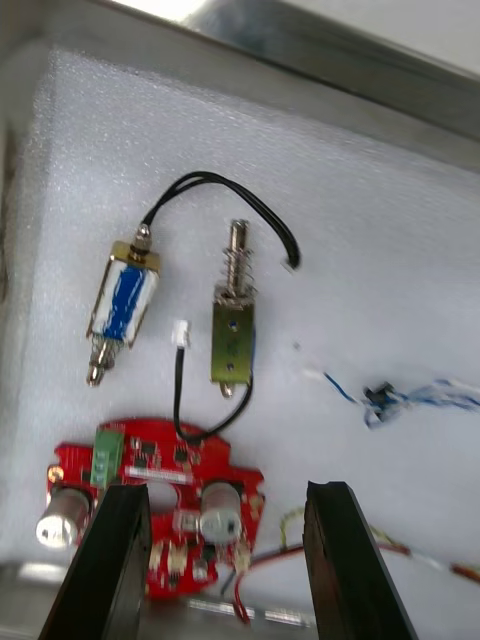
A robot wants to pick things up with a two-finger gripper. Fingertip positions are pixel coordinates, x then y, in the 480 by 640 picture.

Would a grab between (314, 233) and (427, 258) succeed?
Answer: No

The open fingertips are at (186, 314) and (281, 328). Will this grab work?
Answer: Yes

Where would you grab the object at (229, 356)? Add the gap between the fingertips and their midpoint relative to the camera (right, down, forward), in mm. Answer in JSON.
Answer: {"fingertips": [[179, 326], [283, 329]], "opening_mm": 37, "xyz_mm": [0, 6, 138]}

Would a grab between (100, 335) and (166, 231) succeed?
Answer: No

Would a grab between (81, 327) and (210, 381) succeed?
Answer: No

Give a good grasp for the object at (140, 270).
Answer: [[65, 301], [173, 337]]

